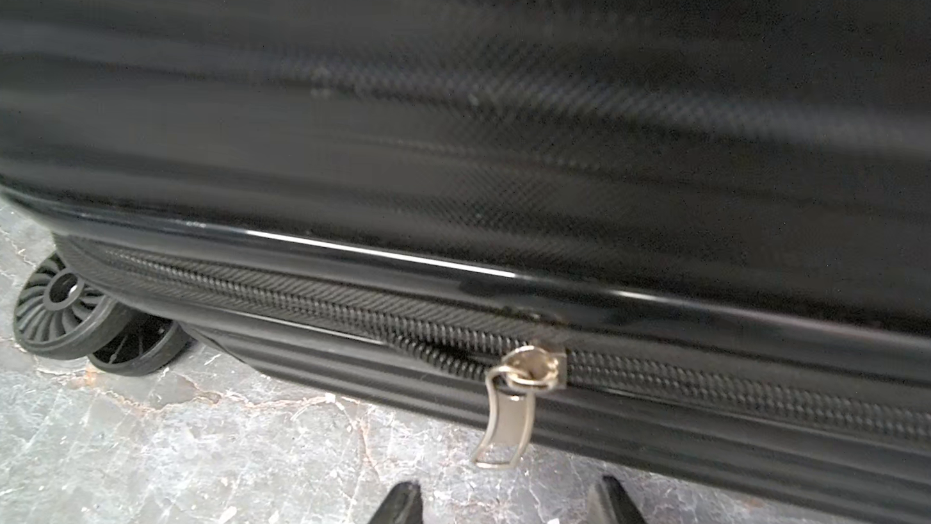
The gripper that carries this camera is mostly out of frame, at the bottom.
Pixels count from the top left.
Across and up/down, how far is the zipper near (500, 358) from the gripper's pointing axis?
left by 2 millimeters; up by 28 millimeters
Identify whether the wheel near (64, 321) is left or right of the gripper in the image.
left
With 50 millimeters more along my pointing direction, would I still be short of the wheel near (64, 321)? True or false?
true
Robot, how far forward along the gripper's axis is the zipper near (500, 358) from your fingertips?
17 millimeters
